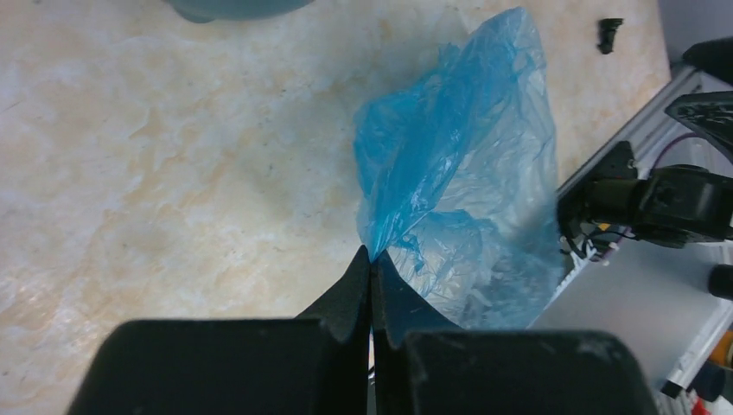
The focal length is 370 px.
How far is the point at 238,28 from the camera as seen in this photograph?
287mm

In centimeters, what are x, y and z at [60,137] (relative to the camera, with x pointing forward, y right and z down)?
(24.7, -20.8, -4.7)

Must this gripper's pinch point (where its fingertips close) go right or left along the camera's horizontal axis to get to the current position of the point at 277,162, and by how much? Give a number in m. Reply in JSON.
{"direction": "left", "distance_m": 0.081}

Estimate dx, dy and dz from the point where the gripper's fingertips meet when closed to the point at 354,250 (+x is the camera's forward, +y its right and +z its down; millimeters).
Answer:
(213, -17, 22)

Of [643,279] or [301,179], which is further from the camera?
[643,279]

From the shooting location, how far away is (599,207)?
48.0 centimetres

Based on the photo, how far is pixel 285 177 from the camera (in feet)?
1.053

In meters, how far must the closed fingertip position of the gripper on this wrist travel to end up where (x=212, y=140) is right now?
0.201

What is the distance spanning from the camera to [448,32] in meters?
0.375

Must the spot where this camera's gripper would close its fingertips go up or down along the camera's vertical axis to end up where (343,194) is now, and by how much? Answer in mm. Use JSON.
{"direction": "up", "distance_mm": 32}

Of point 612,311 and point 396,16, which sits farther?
point 612,311

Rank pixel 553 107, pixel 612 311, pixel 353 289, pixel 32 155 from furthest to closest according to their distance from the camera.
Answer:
pixel 612 311 → pixel 553 107 → pixel 32 155 → pixel 353 289

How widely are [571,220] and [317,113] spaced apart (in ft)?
1.184

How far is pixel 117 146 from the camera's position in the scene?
0.262 meters

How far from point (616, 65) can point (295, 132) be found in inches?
18.22

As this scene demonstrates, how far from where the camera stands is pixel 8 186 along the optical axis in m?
0.238

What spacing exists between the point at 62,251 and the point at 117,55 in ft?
0.461

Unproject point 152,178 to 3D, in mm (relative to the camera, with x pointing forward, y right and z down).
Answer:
(275, -163, -22)

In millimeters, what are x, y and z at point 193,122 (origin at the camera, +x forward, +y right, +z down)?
(282, -136, -65)

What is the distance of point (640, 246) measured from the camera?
1.951 feet

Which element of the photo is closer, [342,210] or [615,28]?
[342,210]

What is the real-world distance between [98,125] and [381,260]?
0.795ft

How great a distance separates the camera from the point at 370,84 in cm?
34.4

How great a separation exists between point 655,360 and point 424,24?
2.379 ft

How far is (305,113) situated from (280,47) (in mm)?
55

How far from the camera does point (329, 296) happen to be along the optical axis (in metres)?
0.096

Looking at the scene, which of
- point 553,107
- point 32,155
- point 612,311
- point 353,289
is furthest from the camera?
point 612,311
